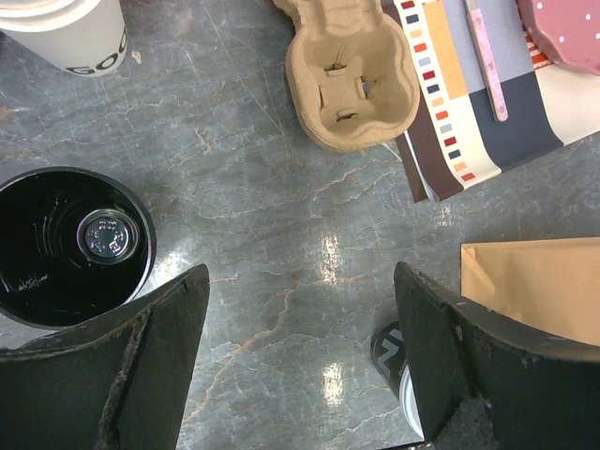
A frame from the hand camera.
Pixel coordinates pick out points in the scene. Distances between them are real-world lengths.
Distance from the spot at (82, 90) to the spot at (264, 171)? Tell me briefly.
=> Somewhere around 0.160 metres.
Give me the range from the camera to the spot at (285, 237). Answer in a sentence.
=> The spot at (285, 237) sits about 0.341 metres away.
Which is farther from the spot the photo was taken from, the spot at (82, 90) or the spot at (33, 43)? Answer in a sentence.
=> The spot at (82, 90) is further away.
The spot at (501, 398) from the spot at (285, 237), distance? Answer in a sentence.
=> It's about 0.279 metres.
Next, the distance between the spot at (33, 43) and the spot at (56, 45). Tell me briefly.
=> 0.012 metres or so.
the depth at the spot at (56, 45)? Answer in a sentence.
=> I'd say 0.216 metres.
